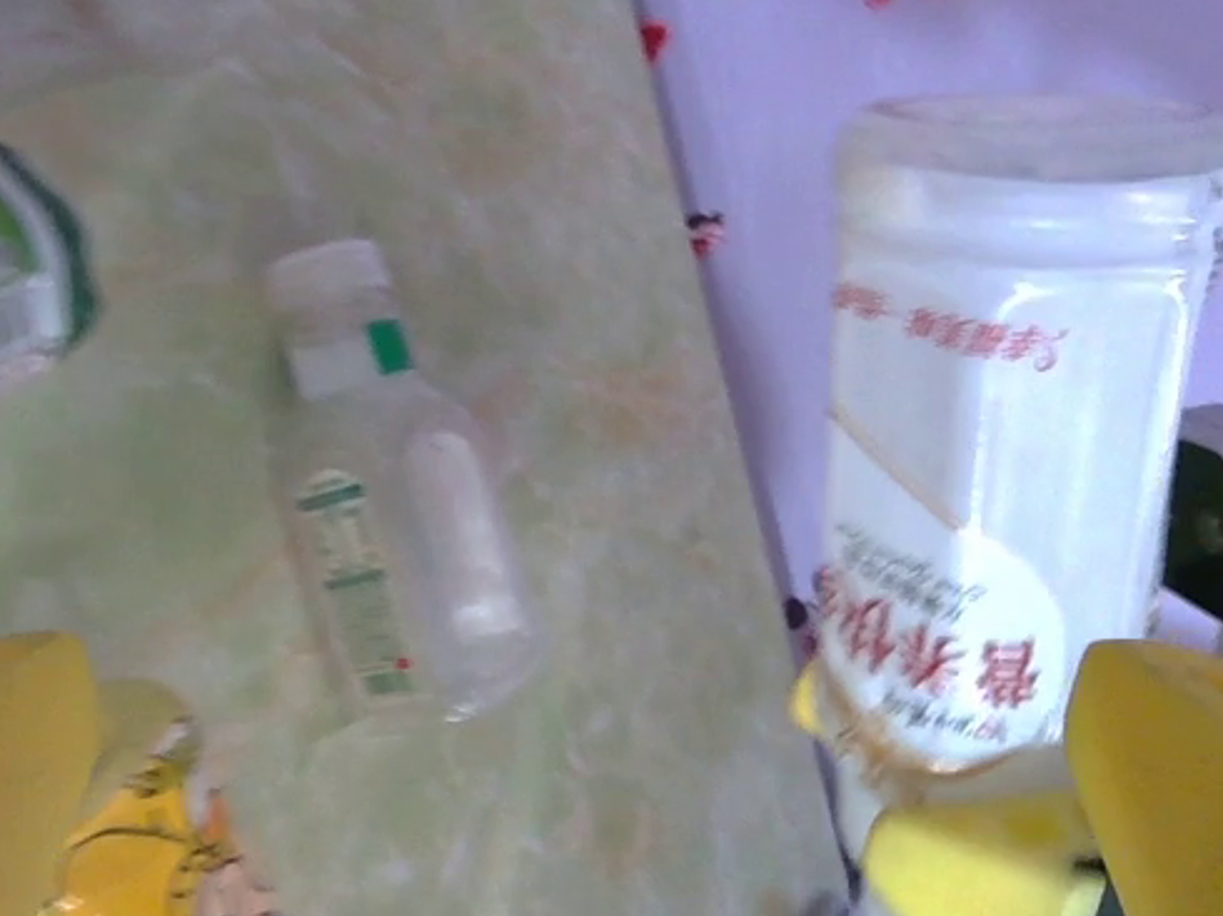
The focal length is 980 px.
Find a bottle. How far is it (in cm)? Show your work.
Position in the image: (400, 532)
Edges: (308, 251), (460, 719)
Apparent size = √((460 − 308)² + (719 − 251)²) = 492 px
Actual size ≈ 16.4 cm
Distance = focal length × actual size ÷ apparent size = 980 × 16.4 ÷ 492 = 32.7 cm
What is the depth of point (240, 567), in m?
0.315
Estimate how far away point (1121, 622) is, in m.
0.175
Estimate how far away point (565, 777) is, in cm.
42.4
